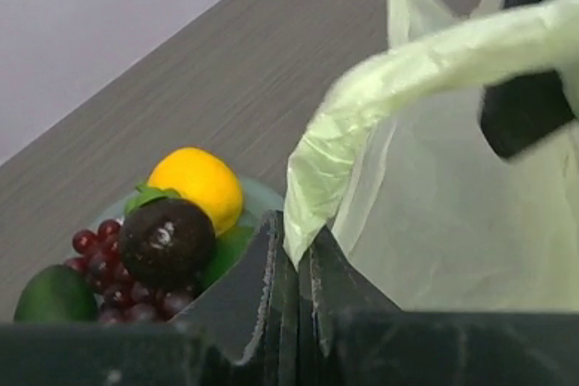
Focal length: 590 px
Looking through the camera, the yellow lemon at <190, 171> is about 451 millimetres away.
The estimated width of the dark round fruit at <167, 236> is 64 millimetres.
